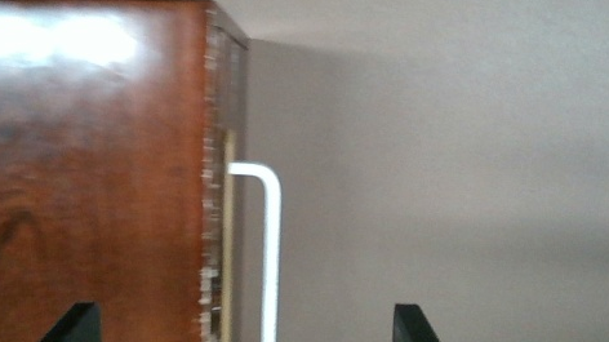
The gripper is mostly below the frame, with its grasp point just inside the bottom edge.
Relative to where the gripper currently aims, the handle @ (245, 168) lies 1 cm left and 3 cm up.
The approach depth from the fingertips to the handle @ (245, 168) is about 15 cm.
